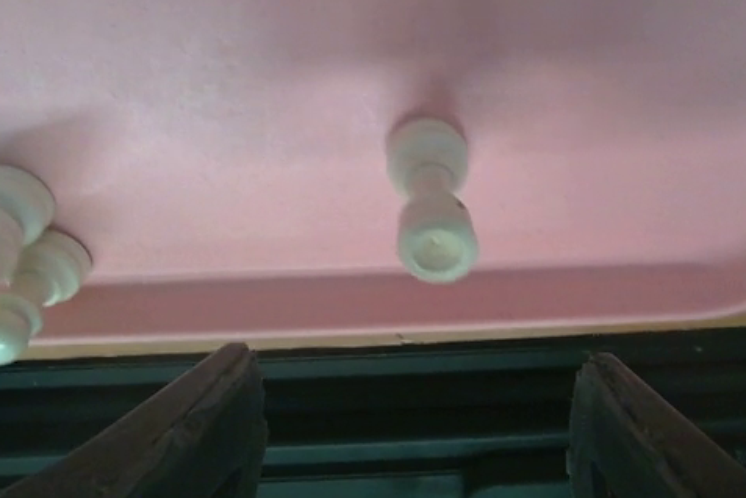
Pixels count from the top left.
In the camera's picture, would you move the gripper up or down to point at the pink tray at <190, 0>?
I'd say up.
Is the pink tray at <190, 0> found on the right side of the jaws from the camera's view? (Y/N)
N
Forward gap along the tool axis between gripper tips and the pink tray at <190, 0>?
About 3.7 cm along the axis.
